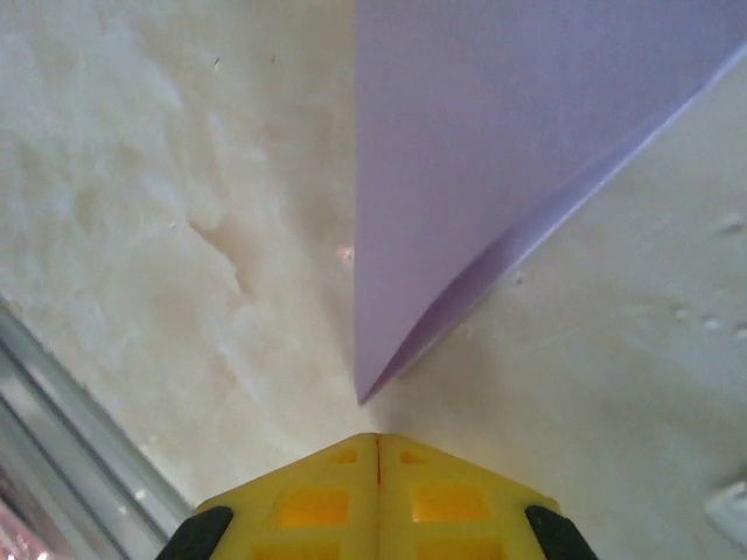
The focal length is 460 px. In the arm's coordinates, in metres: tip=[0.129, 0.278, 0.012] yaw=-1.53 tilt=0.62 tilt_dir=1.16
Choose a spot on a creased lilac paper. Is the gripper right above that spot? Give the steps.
Creased lilac paper: pixel (502, 107)
Spot straight below the gripper: (387, 449)
Offset right in the picture ≈ 0.022 m
Offset up in the picture ≈ 0.066 m
Picture right, in the arm's axes = (cos(yaw), sin(yaw)) = (cos(-1.53), sin(-1.53)) = (0.041, -0.999)
Picture up, in the arm's axes = (-sin(yaw), cos(yaw)) = (0.999, 0.041)
Move = offset right × picture right + offset up × picture up = 0.022 × (0.041, -0.999) + 0.066 × (0.999, 0.041) = (0.067, -0.019) m
Target = tip + move = (0.129, 0.278) + (0.067, -0.019) = (0.196, 0.259) m
Distance to move = √(0.067² + (-0.019)²) = 0.070 m
Lined up (within 0.02 m)? 0.070 ≥ 0.02, so no
